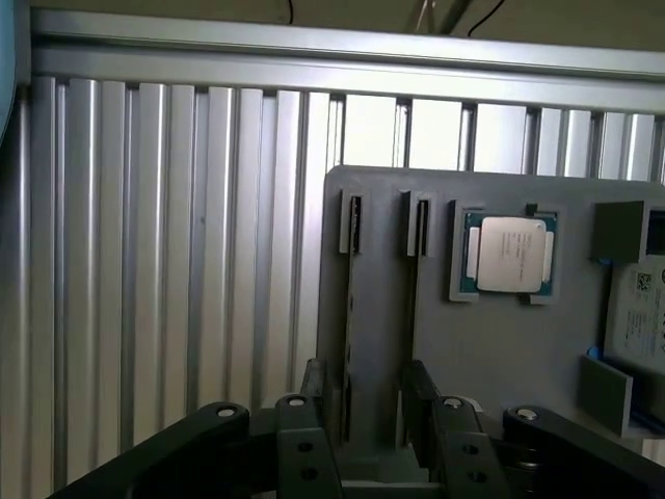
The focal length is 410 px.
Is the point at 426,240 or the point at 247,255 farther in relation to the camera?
the point at 247,255

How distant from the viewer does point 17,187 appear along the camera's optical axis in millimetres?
237

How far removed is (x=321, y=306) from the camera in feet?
0.812

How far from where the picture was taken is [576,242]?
0.243m

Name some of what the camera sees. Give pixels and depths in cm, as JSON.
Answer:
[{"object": "ram", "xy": [349, 301], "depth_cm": 22.3}]

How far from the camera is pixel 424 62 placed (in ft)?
0.798

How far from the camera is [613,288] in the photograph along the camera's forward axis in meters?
0.237

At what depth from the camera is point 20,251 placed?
0.789 feet

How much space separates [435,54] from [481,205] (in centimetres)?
9.4

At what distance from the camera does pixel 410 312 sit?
24.2cm

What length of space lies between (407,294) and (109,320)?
0.591ft

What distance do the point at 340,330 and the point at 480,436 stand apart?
163 mm

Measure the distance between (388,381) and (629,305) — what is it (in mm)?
141

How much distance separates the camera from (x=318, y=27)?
0.780ft

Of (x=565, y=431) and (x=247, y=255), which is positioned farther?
(x=247, y=255)

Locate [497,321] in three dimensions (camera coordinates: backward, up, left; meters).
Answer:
(-0.245, -0.041, -0.100)

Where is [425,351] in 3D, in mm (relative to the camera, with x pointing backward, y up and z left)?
(-245, -58, -56)
